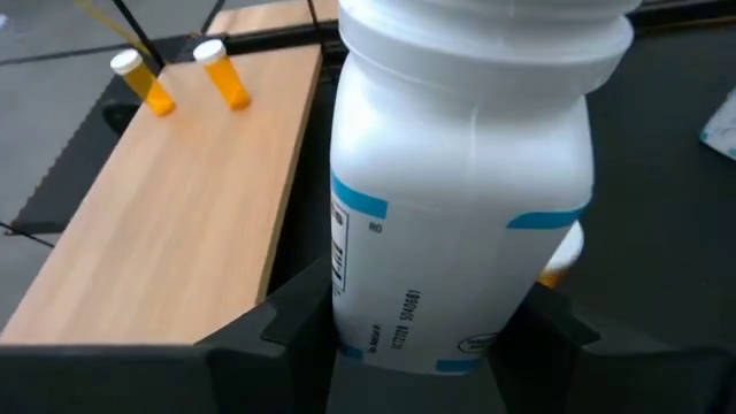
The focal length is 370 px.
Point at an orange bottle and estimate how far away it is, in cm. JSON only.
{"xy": [211, 55], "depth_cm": 31.6}
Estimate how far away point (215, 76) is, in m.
0.331
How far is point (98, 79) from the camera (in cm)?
227.1
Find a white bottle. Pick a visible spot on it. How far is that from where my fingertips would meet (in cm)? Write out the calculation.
Where the fingertips would meet: at (405, 276), depth ≈ 11.0 cm
White bottle: at (461, 155), depth ≈ 4.7 cm
Ahead = object depth - fingertip depth = 4.7 - 11.0 = -6.3 cm
Right of the fingertips ≈ 0.1 cm
Down from the fingertips ≈ -2.6 cm
Distance = √(ahead² + right² + down²) = √((-6.3)² + 0.1² + (-2.6)²) = 6.8 cm
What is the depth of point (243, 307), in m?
0.242
